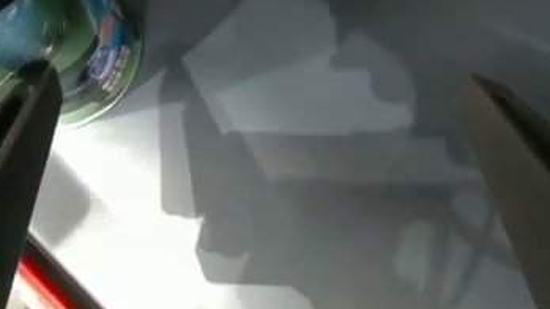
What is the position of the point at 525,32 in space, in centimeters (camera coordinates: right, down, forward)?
(10.3, -5.1, 21.9)

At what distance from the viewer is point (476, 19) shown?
21.8 cm

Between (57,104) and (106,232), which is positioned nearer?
(57,104)

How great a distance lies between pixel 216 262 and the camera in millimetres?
206

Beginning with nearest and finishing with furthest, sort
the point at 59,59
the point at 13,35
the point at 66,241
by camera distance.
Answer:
the point at 13,35
the point at 59,59
the point at 66,241

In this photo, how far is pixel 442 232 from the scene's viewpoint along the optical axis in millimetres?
212

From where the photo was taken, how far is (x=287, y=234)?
0.684 ft

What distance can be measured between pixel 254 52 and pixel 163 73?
0.039 meters

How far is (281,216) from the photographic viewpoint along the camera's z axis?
8.21 inches

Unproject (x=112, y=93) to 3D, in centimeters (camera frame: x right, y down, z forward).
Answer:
(-6.2, -2.3, 19.1)

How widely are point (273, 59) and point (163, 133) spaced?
5.5cm

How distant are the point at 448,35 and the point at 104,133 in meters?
0.148

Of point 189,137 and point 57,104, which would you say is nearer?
point 57,104

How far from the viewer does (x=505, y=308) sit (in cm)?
21.2

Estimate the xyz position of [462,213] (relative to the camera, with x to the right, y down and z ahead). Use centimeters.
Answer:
(7.3, 2.3, 21.3)

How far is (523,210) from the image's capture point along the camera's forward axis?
104 millimetres

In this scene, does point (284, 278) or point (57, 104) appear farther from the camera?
point (284, 278)

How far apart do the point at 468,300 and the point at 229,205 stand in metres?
0.099

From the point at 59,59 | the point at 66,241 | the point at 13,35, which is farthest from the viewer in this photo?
the point at 66,241

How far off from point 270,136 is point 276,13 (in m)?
0.052

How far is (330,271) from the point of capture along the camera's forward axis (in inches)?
8.21

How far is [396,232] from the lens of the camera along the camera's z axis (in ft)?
0.693

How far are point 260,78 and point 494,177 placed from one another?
0.116m
